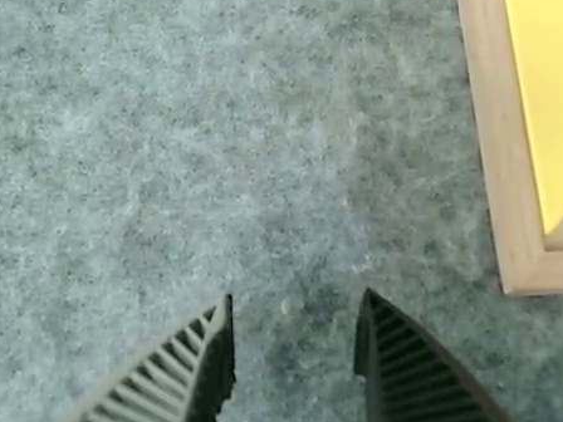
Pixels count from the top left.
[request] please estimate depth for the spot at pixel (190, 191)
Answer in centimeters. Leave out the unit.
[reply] 18.0
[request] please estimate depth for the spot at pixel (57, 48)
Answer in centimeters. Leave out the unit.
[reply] 19.3
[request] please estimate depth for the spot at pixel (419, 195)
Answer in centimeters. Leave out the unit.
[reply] 17.5
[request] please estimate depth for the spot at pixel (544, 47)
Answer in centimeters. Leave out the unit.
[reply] 17.5
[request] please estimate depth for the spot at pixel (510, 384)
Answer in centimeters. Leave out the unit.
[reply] 16.3
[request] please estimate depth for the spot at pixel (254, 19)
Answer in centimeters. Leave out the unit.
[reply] 18.9
